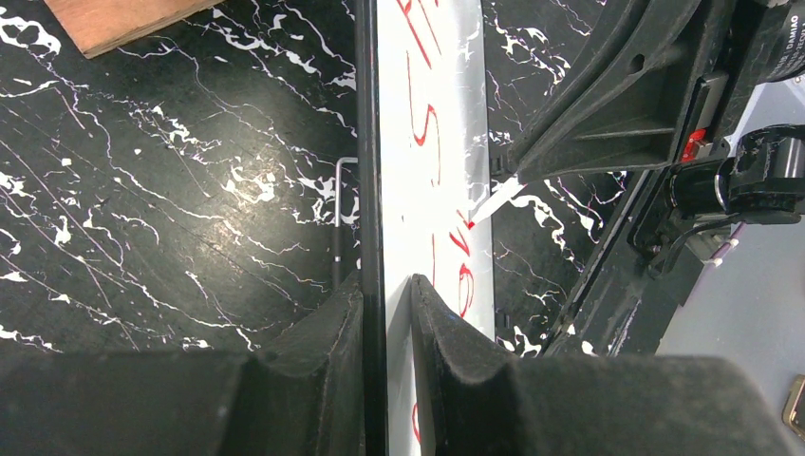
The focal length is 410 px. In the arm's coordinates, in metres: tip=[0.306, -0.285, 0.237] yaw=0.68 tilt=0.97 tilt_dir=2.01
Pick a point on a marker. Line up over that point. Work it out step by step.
Marker: pixel (510, 187)
Where the gripper would land: (309, 264)
Offset right in the picture: about 0.102 m
Offset up in the picture: about 0.050 m
Picture right, in the arm's axes = (cos(yaw), sin(yaw)) = (cos(0.68), sin(0.68)) = (0.778, 0.629)
Picture up, in the arm's axes = (-sin(yaw), cos(yaw)) = (-0.629, 0.778)
Move = offset right * picture right + offset up * picture up = 0.102 * (0.778, 0.629) + 0.050 * (-0.629, 0.778) = (0.048, 0.103) m
Target = tip + move = (0.306, -0.285) + (0.048, 0.103) = (0.354, -0.182) m
Length of the move = sqrt(0.048^2 + 0.103^2) = 0.114 m
Lined up before moving (within 0.02 m)? 0.114 >= 0.02, so no
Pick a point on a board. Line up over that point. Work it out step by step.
Board: pixel (104, 24)
Where the gripper would land: (309, 264)
Offset right in the picture: about -0.156 m
Offset up in the picture: about 0.183 m
Picture right, in the arm's axes = (cos(yaw), sin(yaw)) = (cos(0.68), sin(0.68)) = (0.778, 0.629)
Picture up, in the arm's axes = (-sin(yaw), cos(yaw)) = (-0.629, 0.778)
Move = offset right * picture right + offset up * picture up = -0.156 * (0.778, 0.629) + 0.183 * (-0.629, 0.778) = (-0.236, 0.044) m
Target = tip + move = (0.306, -0.285) + (-0.236, 0.044) = (0.070, -0.241) m
Length of the move = sqrt((-0.236)^2 + 0.044^2) = 0.240 m
Lined up before moving (within 0.02 m)? 0.240 >= 0.02, so no
